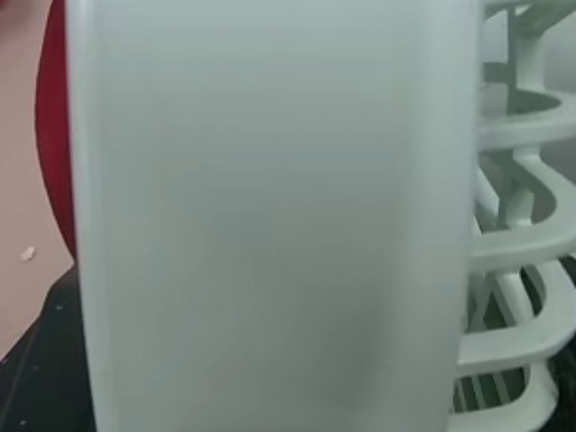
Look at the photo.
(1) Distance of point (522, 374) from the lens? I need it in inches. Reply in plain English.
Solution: 2.6 inches from the camera.
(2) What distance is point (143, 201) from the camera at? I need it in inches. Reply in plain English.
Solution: That's 2.1 inches.
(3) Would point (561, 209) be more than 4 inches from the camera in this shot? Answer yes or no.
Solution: no
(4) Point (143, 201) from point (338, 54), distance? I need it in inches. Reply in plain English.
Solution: Looks like 0.7 inches.
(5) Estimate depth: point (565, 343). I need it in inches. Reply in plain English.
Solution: Roughly 2.5 inches from the viewpoint.
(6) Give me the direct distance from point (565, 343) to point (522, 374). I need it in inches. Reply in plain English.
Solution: My estimate is 0.2 inches.
